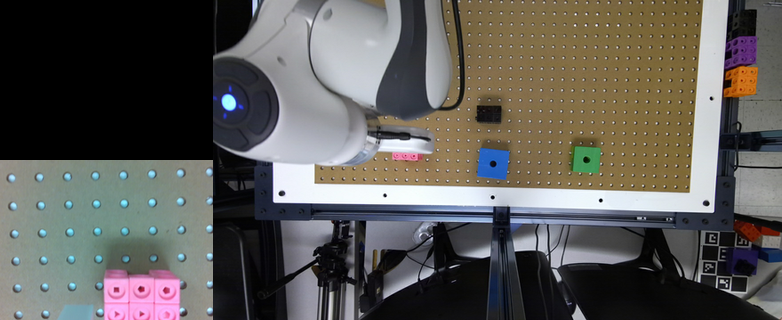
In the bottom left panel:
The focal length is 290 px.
Give an estimate of the distance between the pink block near x=141, y=305 and the pegboard counter near x=28, y=222. [millimetres]
=> 125 millimetres
From this vantage point, how far off is the pink block near x=141, y=305? [millimetres]
=> 221 millimetres
How far does the camera sit from the pegboard counter near x=28, y=222? [millimetres]
=> 261 millimetres
Could you work out the distance between point x=193, y=175 and point x=50, y=304? [millimetres]
=> 174 millimetres
Say the depth of point x=164, y=226. [millimetres]
=> 257 millimetres
Point x=50, y=165 — depth? [millimetres]
=> 257 millimetres
the depth at point x=92, y=289? [millimetres]
=> 263 millimetres
Range to point x=193, y=175? [millimetres]
=> 253 millimetres
